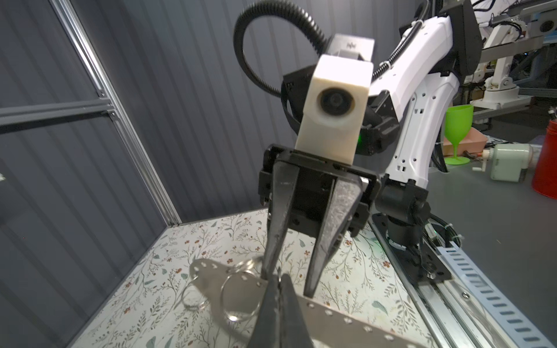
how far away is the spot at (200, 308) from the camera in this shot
42.8cm
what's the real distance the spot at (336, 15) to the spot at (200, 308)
77.5cm
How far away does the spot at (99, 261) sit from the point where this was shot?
54.5cm
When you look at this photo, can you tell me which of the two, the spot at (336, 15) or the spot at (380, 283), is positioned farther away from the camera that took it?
the spot at (336, 15)
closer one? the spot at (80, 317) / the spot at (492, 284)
the spot at (492, 284)
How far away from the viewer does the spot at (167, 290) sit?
49.4cm
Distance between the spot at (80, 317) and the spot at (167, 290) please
21.7cm
